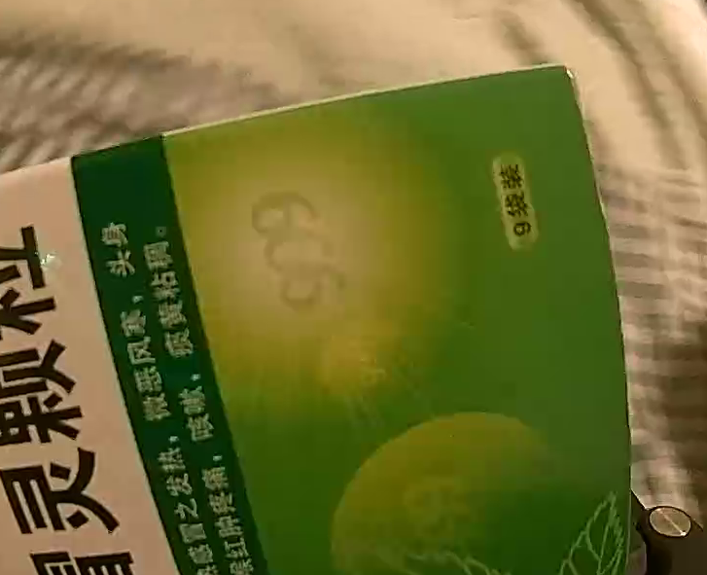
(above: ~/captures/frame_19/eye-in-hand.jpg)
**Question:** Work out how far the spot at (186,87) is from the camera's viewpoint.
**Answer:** 33.8 cm

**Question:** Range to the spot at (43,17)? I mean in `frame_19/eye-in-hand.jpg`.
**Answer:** 32.5 cm

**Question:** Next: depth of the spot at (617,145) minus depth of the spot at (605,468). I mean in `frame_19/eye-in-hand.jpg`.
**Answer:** 33.8 cm

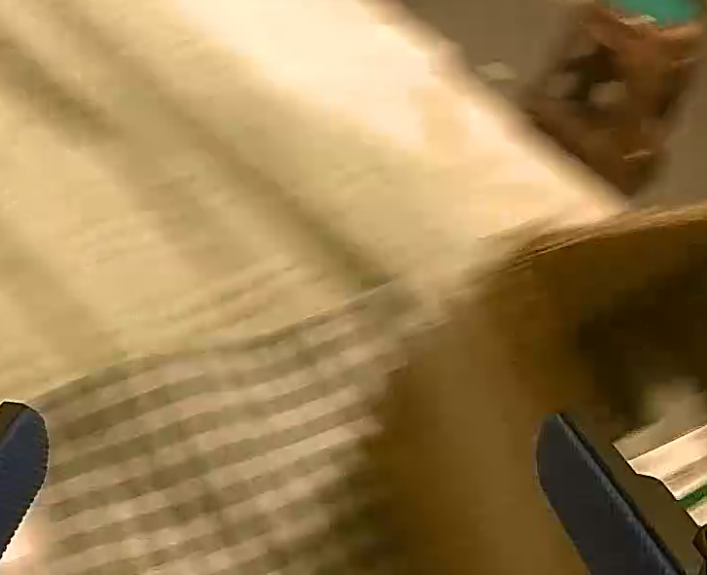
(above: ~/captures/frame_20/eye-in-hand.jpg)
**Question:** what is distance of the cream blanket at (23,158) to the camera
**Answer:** 36.4 cm

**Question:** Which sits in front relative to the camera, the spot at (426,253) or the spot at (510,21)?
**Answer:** the spot at (426,253)

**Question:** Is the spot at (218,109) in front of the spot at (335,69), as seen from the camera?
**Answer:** yes

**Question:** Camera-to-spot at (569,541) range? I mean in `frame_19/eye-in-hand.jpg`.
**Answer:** 6.7 cm

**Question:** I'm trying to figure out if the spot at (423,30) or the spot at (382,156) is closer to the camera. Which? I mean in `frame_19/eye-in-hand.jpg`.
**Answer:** the spot at (382,156)

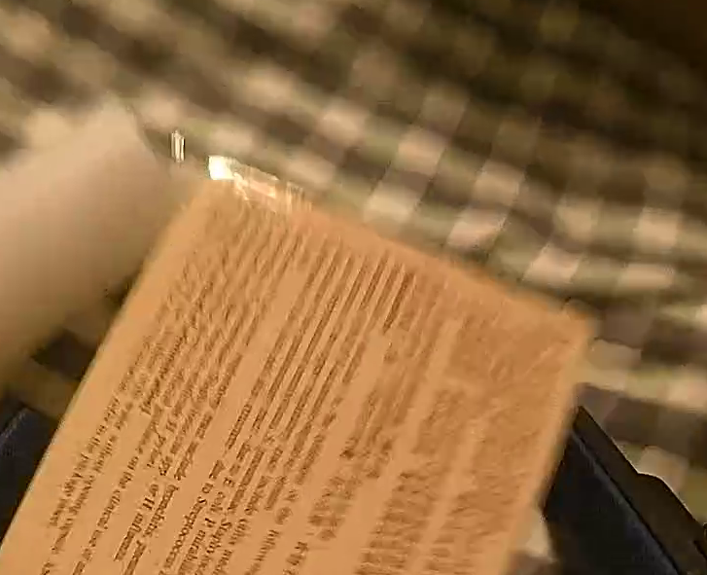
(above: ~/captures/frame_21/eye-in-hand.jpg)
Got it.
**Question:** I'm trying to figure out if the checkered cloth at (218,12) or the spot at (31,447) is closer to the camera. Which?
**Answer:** the spot at (31,447)

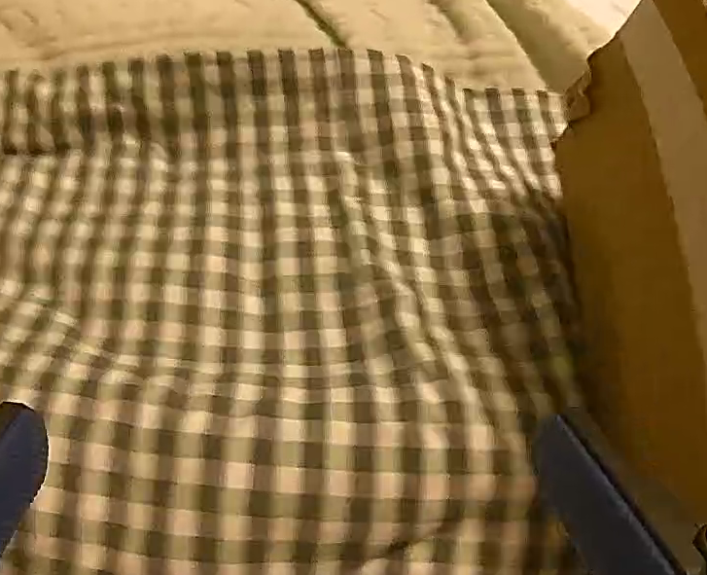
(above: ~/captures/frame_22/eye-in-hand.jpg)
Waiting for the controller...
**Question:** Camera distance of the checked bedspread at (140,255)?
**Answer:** 29.0 cm

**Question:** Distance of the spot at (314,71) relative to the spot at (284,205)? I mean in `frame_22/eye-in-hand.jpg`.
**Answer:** 9.5 cm

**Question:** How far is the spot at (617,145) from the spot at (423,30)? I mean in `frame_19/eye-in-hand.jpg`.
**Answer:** 16.6 cm

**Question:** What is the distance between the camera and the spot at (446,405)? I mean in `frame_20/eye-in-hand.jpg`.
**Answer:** 22.4 cm

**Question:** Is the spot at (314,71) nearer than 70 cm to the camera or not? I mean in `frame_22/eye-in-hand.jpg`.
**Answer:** yes

